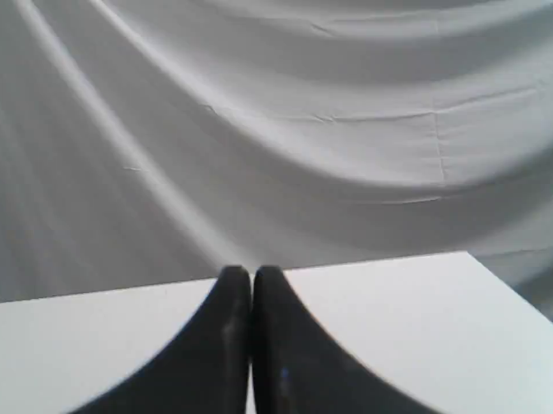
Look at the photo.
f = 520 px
<question>Checking: how far is the spot at (237,109) from my camera right now?
a. 0.8 metres b. 1.3 metres</question>
<answer>b. 1.3 metres</answer>
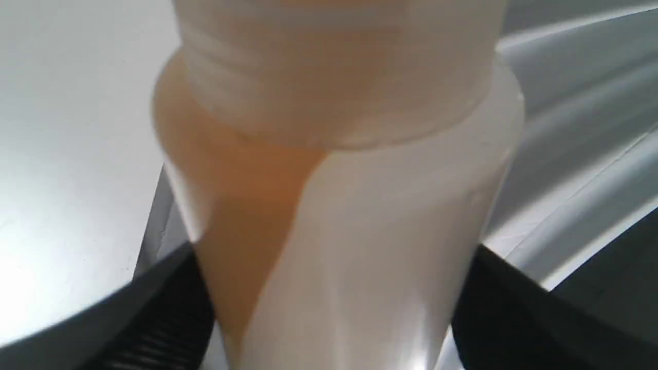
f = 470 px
<question>Checking: how far is the spot at (65,62) from my camera right now?
a. 0.2 metres b. 0.3 metres</question>
<answer>b. 0.3 metres</answer>
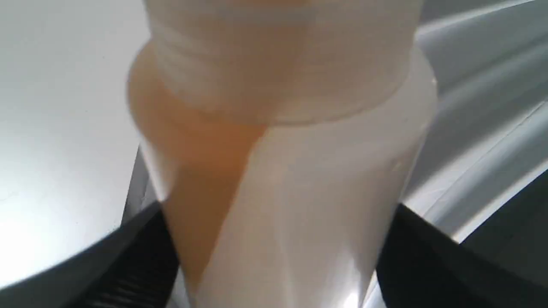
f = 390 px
<question>Checking: how far is the spot at (117,14) from my camera right now?
a. 0.1 metres b. 0.7 metres c. 0.2 metres d. 0.3 metres</question>
<answer>d. 0.3 metres</answer>
